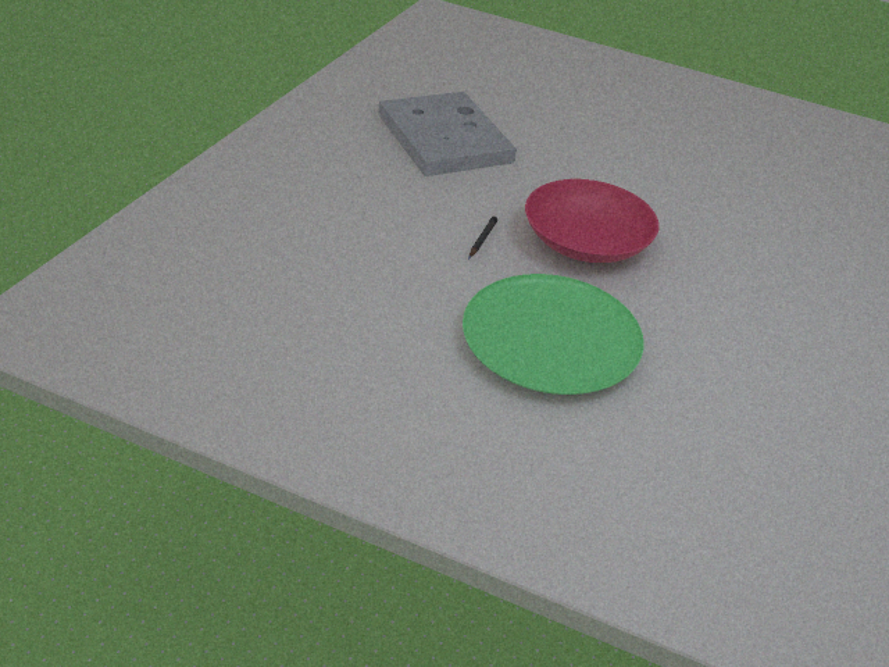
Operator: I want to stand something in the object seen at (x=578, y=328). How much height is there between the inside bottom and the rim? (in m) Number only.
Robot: 0.014
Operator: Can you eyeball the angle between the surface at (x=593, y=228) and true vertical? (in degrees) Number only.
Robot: 89
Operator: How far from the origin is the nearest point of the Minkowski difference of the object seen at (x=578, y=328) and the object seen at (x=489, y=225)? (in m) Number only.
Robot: 0.065
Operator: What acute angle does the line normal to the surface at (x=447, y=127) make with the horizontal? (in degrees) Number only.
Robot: 90
